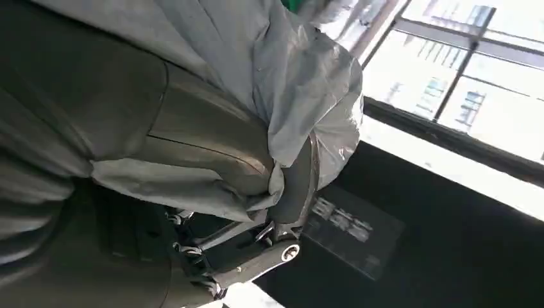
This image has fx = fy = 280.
> What is the distance between the camera and pixel column 349, row 206?
0.199m
> Camera-to-pixel column 479, row 196 range?
0.184m
> What distance is pixel column 326, row 258 from the camera at?
0.188m
